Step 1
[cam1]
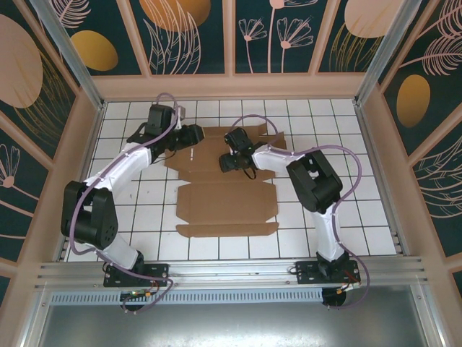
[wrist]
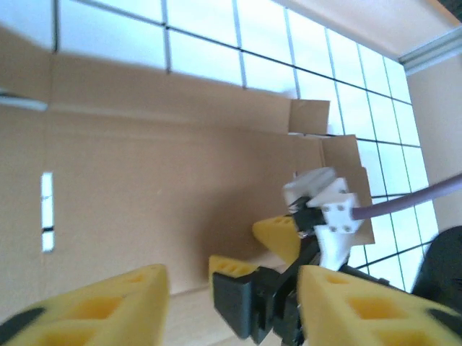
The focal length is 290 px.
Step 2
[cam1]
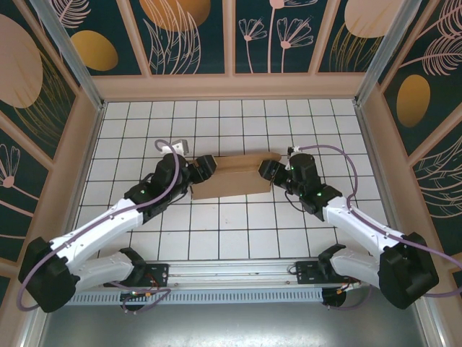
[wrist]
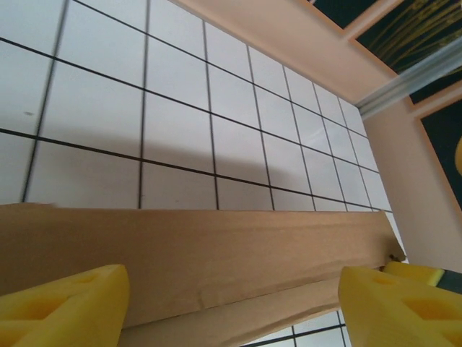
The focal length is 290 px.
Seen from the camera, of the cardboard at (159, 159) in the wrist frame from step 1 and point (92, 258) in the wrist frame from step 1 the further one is the cardboard at (159, 159) in the wrist frame from step 1.
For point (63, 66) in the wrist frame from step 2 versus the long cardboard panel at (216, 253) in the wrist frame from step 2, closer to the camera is the long cardboard panel at (216, 253) in the wrist frame from step 2.
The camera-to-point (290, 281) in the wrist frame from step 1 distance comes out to 20.3 cm.
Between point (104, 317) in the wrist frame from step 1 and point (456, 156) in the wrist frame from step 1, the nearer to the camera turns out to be point (104, 317) in the wrist frame from step 1.
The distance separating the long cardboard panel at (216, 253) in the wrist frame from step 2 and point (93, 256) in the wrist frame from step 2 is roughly 5.8 cm.
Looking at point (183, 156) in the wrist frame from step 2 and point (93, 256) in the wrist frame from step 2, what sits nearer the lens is point (93, 256) in the wrist frame from step 2.
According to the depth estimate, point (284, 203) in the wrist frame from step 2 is 43.9 cm from the camera.
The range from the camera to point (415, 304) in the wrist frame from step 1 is 6.6 cm.
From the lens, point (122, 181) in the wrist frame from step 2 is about 29.6 cm away.
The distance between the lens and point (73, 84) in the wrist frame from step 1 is 23.6 cm.
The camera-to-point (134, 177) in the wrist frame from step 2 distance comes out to 30.6 cm.
